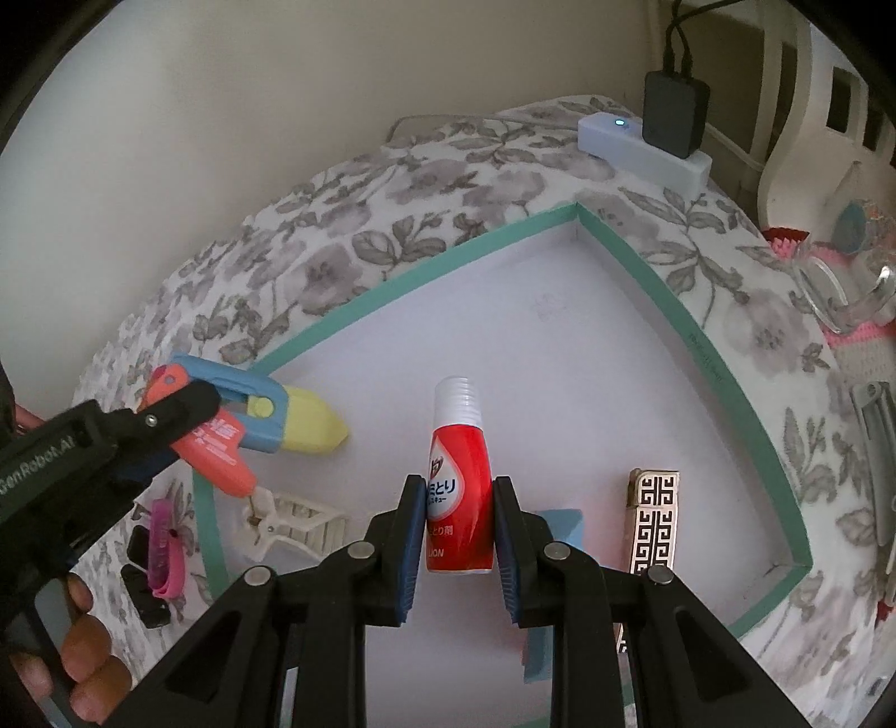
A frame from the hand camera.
Please tell me whether the shallow teal-rimmed box seen at (622, 249) or the patterned lighter seen at (653, 514) is farther from the camera. shallow teal-rimmed box
Test: the red bottle seen at (459, 481) width greater than 0.4 inches? (yes/no) Yes
What is the distance between the camera and the red bottle seen at (459, 481), in inches? Number only. 4.2
